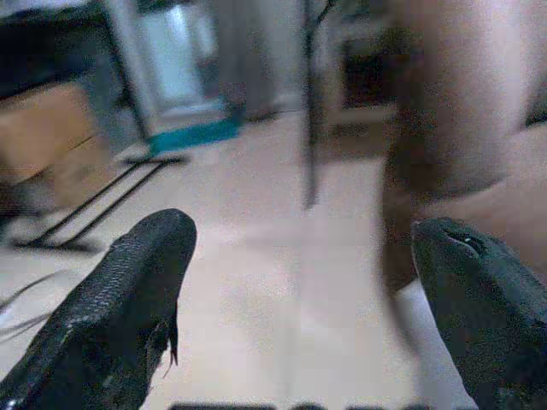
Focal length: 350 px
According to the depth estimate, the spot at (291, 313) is 828 mm from the camera.
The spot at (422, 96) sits 453 mm from the camera.
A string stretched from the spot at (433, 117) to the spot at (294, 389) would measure 550 mm.
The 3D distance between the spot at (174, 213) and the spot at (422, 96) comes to 449 mm.
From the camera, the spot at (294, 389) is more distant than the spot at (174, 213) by 588 mm.
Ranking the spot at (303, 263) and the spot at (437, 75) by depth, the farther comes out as the spot at (303, 263).
